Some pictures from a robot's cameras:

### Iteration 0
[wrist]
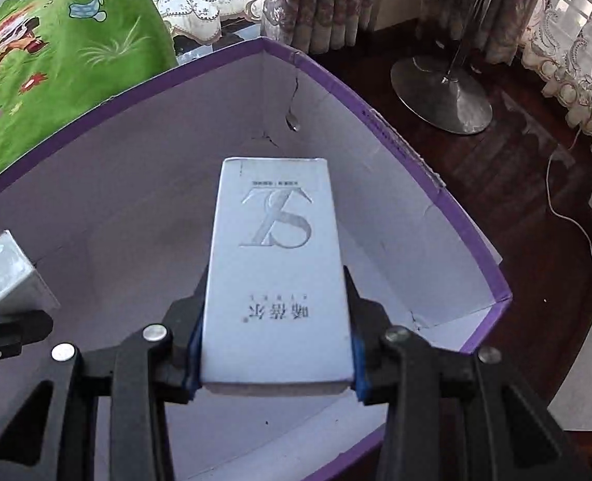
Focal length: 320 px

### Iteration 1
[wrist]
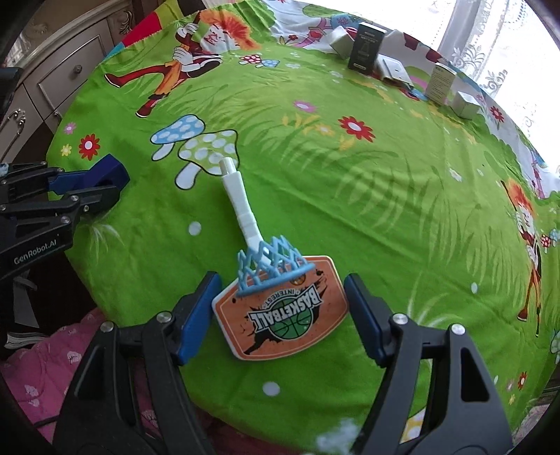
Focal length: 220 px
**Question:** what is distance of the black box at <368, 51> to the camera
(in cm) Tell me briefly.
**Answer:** 22.8 cm or so.

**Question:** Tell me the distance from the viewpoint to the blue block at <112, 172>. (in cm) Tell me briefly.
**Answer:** 12.8 cm or so.

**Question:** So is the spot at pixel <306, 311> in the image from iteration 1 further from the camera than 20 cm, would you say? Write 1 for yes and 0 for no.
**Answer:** 0

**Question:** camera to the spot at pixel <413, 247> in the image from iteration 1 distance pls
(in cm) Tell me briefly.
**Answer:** It's roughly 13.9 cm from the lens.

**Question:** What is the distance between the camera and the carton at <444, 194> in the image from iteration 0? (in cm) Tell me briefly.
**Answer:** Estimated at 16.2 cm.

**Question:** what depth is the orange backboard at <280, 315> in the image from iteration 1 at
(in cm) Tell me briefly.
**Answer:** About 9.8 cm from the camera.

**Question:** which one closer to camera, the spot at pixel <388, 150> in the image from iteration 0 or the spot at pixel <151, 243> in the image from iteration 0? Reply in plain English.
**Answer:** Going with the spot at pixel <388, 150> in the image from iteration 0.

